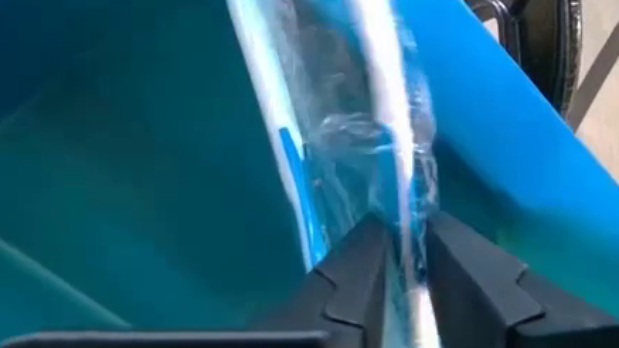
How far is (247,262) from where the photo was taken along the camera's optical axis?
15.3 centimetres

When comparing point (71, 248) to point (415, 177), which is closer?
point (415, 177)

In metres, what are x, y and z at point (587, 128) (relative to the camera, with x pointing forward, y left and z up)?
(1.308, -0.852, 0.140)

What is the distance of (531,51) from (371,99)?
0.09 m

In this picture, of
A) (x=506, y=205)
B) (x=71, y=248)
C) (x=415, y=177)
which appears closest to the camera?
(x=415, y=177)

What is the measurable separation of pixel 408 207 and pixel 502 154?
66mm

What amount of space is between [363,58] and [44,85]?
9.0 cm

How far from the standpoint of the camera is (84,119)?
13.7 centimetres

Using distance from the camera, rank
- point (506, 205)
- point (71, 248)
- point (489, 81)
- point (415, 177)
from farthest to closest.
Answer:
1. point (506, 205)
2. point (71, 248)
3. point (489, 81)
4. point (415, 177)

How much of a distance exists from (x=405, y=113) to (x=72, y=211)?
9.8cm

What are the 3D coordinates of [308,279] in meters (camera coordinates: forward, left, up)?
(0.072, 0.000, -0.016)

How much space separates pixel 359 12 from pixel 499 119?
0.194ft

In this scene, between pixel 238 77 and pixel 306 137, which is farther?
pixel 238 77

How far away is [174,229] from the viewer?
0.15 meters

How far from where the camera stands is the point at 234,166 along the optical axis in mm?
148

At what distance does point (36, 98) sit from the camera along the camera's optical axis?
13.3 cm

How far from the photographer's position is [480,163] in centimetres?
15.4

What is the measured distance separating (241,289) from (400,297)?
6.9 cm

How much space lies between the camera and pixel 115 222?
0.466 feet

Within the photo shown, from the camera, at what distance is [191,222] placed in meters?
0.15

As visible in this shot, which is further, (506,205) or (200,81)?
(506,205)

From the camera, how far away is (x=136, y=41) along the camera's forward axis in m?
0.14

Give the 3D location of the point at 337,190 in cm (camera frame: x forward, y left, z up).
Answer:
(11.3, -0.7, -0.4)
